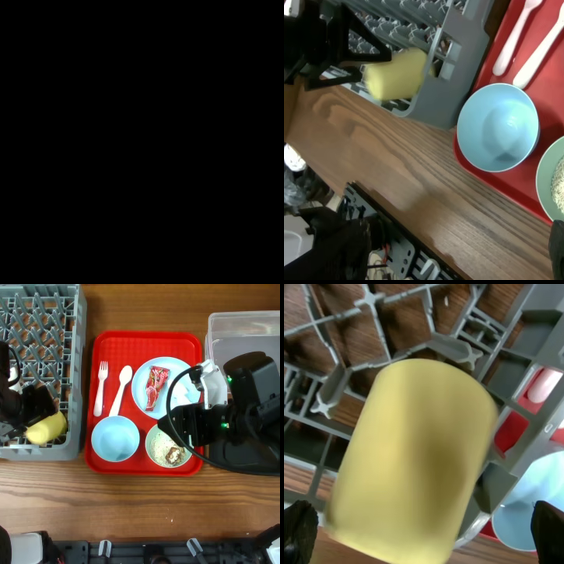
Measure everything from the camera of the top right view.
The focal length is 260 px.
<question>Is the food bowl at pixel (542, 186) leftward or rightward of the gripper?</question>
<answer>I'm going with right.</answer>
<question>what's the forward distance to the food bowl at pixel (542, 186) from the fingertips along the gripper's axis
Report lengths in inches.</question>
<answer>Around 7.2 inches to go.</answer>
